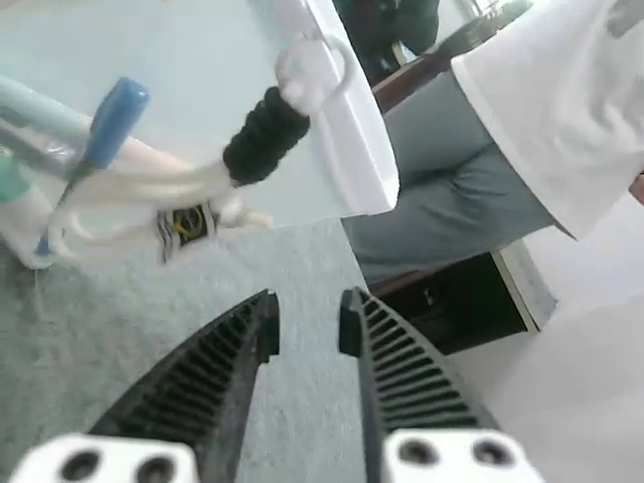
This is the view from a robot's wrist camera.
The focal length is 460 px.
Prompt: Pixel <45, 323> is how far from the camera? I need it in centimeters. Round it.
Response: 25 cm

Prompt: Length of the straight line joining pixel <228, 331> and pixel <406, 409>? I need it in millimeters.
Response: 44 mm

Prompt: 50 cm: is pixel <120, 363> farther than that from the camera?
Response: no

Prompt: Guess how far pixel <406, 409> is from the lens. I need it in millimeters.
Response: 88 mm

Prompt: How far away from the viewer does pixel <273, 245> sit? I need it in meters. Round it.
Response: 0.45 m

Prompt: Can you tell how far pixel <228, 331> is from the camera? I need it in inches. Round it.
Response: 4 in

